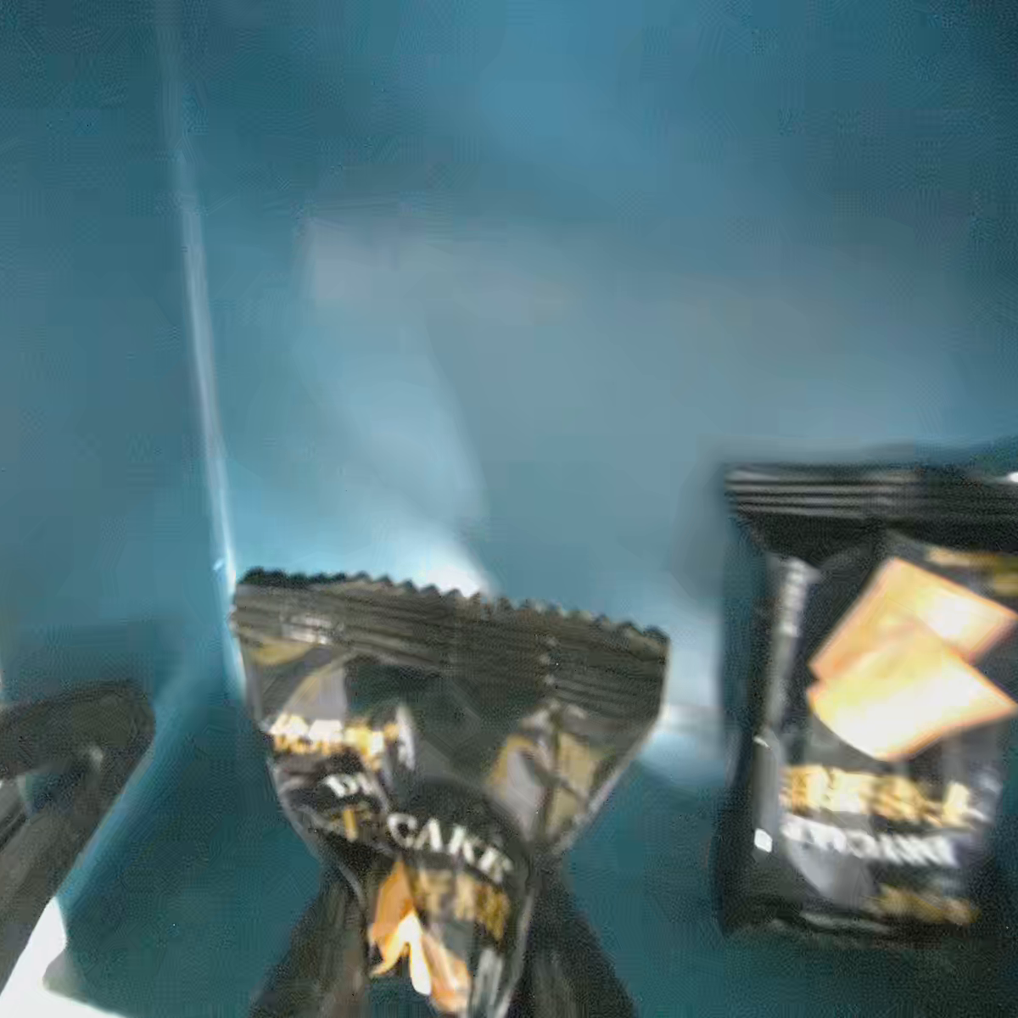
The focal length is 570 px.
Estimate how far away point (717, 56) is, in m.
0.105
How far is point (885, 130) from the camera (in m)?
0.103
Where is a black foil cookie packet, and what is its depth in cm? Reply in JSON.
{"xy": [914, 570], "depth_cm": 10.6}
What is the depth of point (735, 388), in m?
0.118
